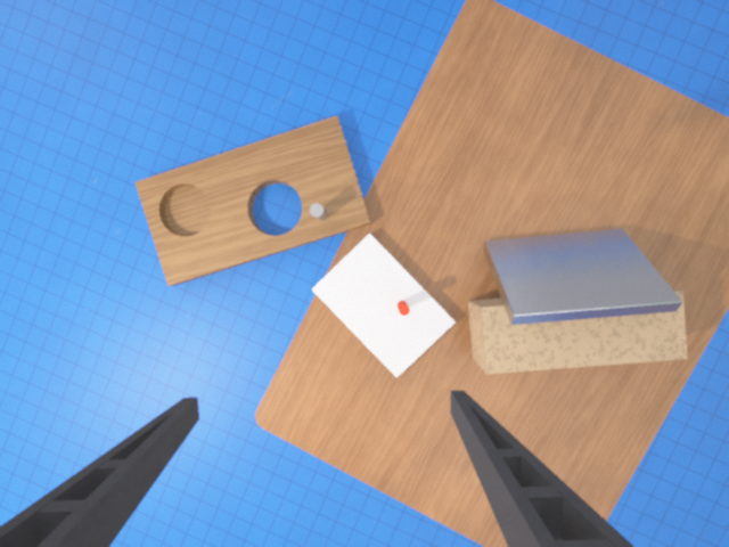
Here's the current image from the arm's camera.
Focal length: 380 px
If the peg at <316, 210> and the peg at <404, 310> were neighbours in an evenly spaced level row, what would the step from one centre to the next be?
Roughly 9 centimetres

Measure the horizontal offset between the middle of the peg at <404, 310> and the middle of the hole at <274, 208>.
Roughly 12 centimetres

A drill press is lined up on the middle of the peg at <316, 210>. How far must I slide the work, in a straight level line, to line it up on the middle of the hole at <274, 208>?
Roughly 4 centimetres

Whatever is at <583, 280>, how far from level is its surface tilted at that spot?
Roughly 47°

